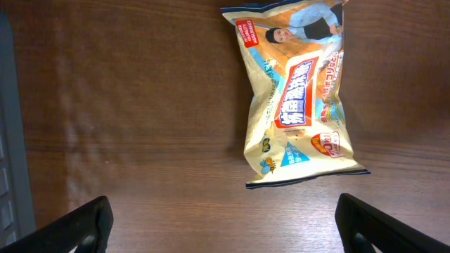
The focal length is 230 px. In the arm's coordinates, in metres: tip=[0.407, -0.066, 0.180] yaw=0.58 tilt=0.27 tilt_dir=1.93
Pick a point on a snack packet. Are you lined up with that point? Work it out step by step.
Snack packet: pixel (290, 30)
Spot straight below the gripper: (216, 125)
Offset right in the image ≈ 0.070 m
Offset up in the image ≈ 0.103 m
Image right, in the arm's axes = (cos(yaw), sin(yaw)) = (cos(0.58), sin(0.58)) = (0.836, 0.548)
Image up, in the arm's axes = (-sin(yaw), cos(yaw)) = (-0.548, 0.836)
Move = offset right · image right + offset up · image up = 0.070 · (0.836, 0.548) + 0.103 · (-0.548, 0.836) = (0.002, 0.124) m
Goal = tip + move = (0.407, -0.066) + (0.002, 0.124) = (0.409, 0.058) m
Distance to move = √(0.002² + 0.124²) = 0.124 m
Lined up (within 0.02 m)? 0.124 ≥ 0.02, so no
